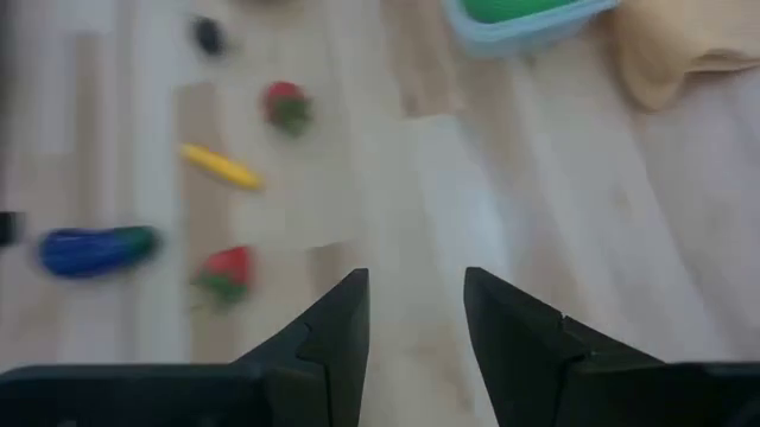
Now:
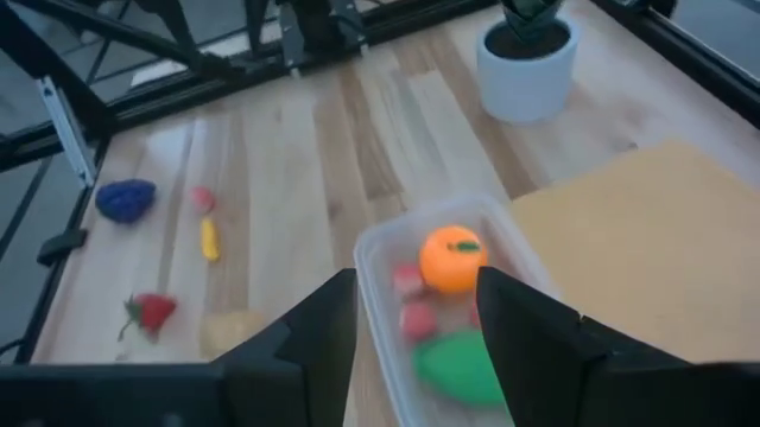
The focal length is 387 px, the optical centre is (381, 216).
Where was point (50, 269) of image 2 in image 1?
out of view
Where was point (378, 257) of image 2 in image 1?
out of view
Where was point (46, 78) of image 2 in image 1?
out of view
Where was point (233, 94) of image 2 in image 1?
out of view
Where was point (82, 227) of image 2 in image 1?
out of view
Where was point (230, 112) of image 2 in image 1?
out of view
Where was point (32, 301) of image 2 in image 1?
out of view
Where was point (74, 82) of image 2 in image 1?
out of view
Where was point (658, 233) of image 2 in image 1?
out of view
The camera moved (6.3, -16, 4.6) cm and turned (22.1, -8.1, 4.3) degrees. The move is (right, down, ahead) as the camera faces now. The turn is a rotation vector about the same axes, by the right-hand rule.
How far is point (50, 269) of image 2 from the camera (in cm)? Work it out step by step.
Match in image 1: out of view, so can't triangulate
Depth ≈ 44.8 cm
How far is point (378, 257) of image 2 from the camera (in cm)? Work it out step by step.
Match in image 1: out of view, so can't triangulate
Depth ≈ 31.5 cm
